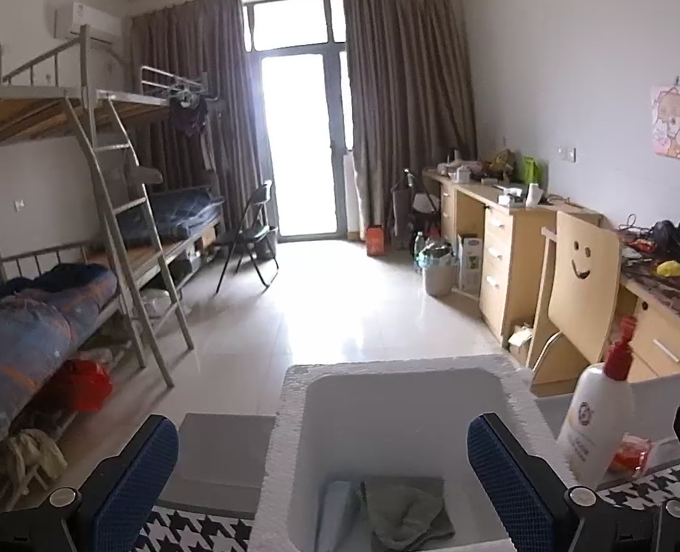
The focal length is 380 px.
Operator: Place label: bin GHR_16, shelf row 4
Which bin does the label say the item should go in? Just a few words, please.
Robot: Bin GHR_16
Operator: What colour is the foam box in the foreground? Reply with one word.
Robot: White
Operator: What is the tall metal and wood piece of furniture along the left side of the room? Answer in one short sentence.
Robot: It is a bunk bed with a ladder.
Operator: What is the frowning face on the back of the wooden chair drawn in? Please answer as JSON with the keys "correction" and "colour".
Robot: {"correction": "The face is smiling, not frowning", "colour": "black"}
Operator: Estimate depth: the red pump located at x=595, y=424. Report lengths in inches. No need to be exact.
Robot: 10 in
